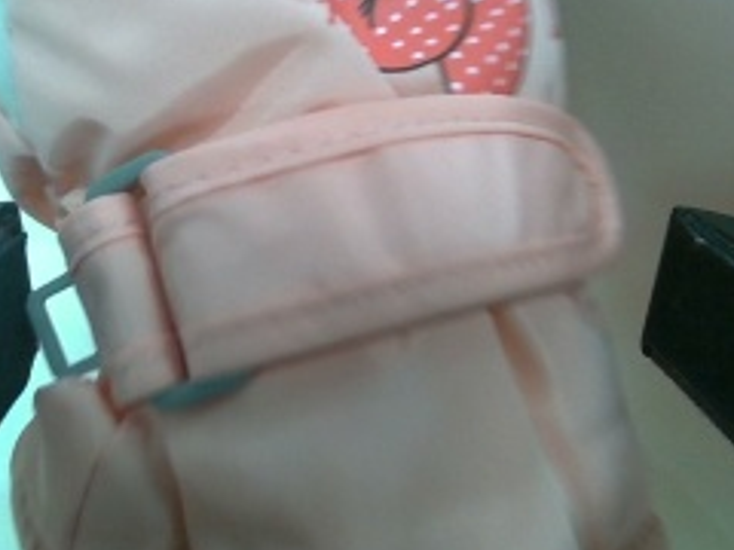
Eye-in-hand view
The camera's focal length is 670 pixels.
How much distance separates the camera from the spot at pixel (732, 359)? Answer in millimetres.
Roughly 86 mm
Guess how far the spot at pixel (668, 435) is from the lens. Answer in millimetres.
Roughly 175 mm
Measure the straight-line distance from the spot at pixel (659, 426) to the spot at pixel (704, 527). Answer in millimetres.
Roughly 27 mm
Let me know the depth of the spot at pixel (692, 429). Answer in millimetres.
Roughly 175 mm
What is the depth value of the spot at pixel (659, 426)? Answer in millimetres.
Roughly 175 mm
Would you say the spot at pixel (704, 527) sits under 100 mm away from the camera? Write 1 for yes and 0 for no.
0
